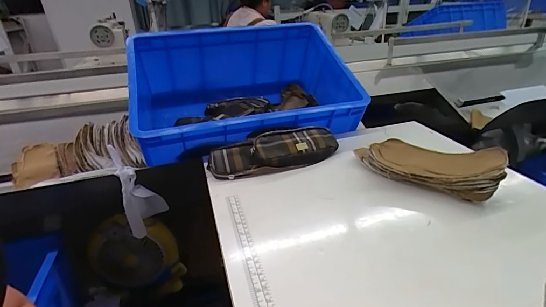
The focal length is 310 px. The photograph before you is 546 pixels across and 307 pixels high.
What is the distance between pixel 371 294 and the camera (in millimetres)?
543

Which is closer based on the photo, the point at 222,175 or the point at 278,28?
the point at 222,175

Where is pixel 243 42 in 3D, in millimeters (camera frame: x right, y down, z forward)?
(-82, -303, 861)

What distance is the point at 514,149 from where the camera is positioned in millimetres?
1099

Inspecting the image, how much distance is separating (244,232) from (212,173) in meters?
0.163

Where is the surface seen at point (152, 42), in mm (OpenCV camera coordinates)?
(-306, -282, 796)

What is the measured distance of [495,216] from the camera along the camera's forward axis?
0.442 metres

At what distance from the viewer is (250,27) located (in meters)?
0.885

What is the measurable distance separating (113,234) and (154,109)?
0.347m

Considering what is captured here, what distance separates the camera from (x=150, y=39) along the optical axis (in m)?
0.781

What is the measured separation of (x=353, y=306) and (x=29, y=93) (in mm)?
963

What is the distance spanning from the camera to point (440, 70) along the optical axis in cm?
117.0

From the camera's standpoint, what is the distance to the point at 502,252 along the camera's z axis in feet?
1.463

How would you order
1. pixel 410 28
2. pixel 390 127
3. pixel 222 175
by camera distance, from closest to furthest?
pixel 222 175 < pixel 390 127 < pixel 410 28

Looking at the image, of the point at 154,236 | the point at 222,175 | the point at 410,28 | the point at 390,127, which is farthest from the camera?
the point at 410,28

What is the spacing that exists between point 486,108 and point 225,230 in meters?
1.016

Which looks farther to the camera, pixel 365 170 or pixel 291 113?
pixel 291 113

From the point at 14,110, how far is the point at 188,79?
472 mm

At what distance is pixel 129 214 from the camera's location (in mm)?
641

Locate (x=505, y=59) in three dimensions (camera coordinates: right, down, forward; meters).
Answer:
(0.979, -0.395, 1.321)

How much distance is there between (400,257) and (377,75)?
0.750 metres

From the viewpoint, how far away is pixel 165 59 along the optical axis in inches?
33.06

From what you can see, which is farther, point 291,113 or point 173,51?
point 173,51
